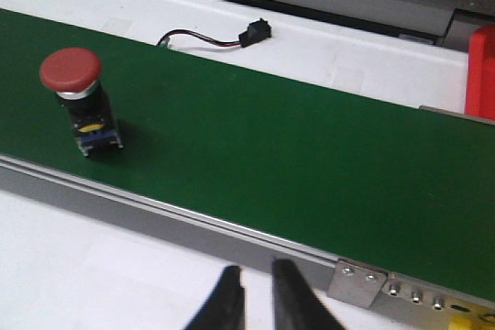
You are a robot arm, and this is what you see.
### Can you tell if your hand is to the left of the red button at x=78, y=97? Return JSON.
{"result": false}

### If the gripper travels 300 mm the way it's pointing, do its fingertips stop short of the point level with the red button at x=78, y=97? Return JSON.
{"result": false}

